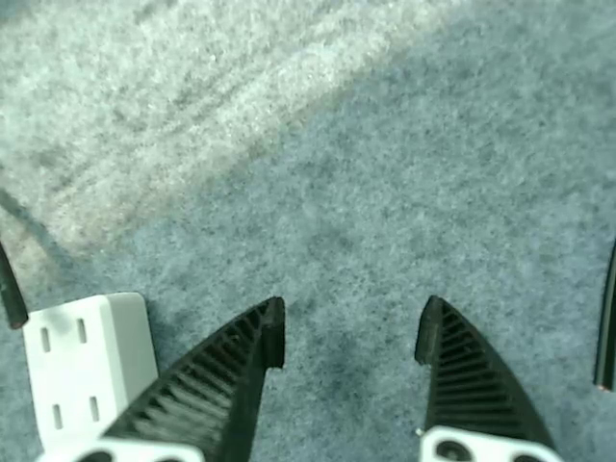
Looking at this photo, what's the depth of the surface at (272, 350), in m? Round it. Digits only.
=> 0.11
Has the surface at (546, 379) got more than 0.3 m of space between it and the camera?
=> no
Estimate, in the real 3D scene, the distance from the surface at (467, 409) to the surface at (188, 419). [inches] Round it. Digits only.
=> 2
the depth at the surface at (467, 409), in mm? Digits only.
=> 86
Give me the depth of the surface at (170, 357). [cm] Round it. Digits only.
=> 14
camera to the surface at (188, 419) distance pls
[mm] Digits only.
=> 79
